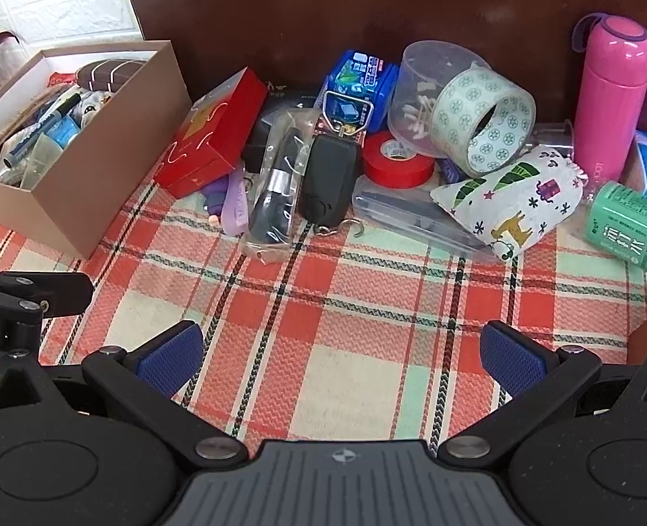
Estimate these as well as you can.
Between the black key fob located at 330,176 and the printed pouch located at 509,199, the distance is 16.6 cm.
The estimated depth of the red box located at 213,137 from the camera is 38.9 cm.
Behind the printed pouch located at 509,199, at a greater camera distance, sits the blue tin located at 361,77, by 5.0 cm.
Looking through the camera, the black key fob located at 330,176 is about 39.5 cm away.
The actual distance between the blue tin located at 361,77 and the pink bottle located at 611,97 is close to 23.1 cm.
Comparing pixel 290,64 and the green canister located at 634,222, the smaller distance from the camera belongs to the green canister located at 634,222.
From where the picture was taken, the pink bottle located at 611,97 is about 28.4 cm away.
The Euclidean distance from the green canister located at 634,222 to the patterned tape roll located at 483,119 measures 16.5 cm.
